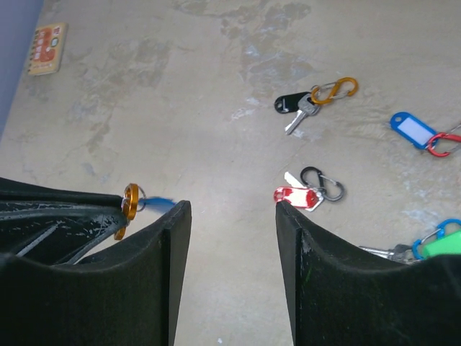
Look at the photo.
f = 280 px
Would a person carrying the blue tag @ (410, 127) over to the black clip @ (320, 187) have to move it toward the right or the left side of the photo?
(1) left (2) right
1
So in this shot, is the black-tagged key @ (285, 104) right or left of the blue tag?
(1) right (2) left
2
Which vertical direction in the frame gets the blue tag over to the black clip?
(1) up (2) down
2
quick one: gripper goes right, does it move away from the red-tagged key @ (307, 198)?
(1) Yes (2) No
2
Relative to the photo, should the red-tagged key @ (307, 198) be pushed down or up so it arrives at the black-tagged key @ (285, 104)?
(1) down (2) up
2
